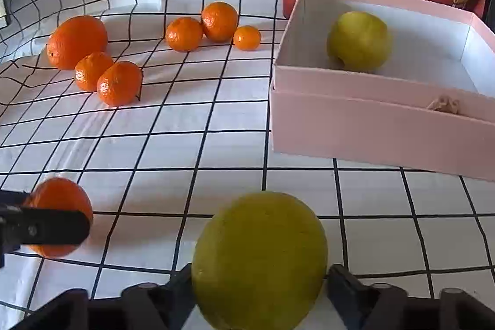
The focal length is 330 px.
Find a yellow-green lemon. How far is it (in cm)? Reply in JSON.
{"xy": [260, 266], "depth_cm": 10.5}
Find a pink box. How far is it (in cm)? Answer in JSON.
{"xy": [404, 126], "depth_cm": 18.6}
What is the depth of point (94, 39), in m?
0.316
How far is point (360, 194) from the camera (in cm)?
20.1
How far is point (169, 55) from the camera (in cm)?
33.6
